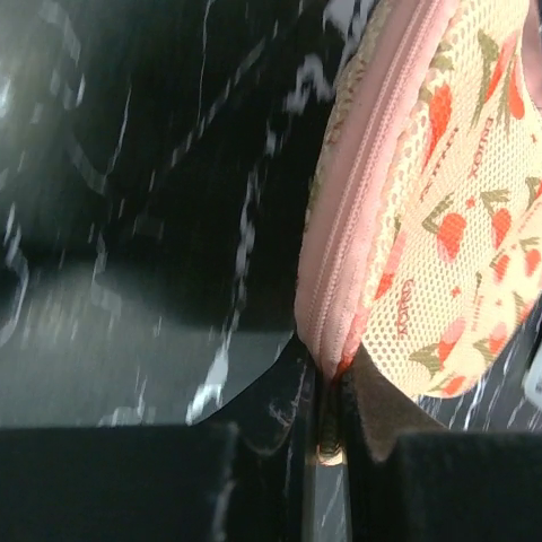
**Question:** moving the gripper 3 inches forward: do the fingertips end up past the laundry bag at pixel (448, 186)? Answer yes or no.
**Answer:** yes

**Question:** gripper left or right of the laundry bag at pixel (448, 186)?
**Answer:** left

